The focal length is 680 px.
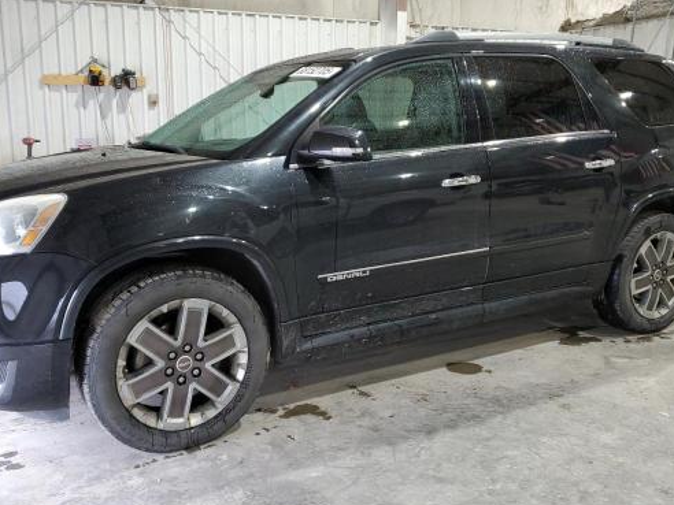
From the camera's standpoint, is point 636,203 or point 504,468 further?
point 636,203

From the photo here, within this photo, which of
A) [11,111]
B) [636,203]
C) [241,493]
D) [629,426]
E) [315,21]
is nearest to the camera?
[241,493]

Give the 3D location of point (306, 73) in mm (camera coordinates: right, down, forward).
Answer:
(-144, -834, 3165)

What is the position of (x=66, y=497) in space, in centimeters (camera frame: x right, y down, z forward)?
(-94, 85, 232)

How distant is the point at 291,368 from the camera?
11.5 feet

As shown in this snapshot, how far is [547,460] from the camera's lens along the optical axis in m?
2.58

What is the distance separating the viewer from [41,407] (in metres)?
2.40

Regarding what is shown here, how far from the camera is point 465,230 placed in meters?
3.10

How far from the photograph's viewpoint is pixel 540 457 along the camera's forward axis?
103 inches

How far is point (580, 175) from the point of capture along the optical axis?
3415 mm

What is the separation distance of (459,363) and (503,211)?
880 millimetres

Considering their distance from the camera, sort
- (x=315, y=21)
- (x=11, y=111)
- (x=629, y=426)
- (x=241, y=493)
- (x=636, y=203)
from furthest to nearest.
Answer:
(x=315, y=21) → (x=11, y=111) → (x=636, y=203) → (x=629, y=426) → (x=241, y=493)

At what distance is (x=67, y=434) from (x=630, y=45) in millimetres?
3552

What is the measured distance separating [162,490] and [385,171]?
1.52 metres

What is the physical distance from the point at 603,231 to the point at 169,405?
2370mm

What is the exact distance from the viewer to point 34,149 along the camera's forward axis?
6967mm

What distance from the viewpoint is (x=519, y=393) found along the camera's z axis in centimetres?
321

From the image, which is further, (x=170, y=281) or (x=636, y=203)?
(x=636, y=203)

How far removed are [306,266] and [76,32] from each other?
544cm

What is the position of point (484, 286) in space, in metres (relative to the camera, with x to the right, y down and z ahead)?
(0.70, 0.16, 3.25)

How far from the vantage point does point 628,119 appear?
11.9 ft

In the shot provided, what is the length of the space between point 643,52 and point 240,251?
2702mm

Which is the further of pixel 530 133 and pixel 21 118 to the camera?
pixel 21 118
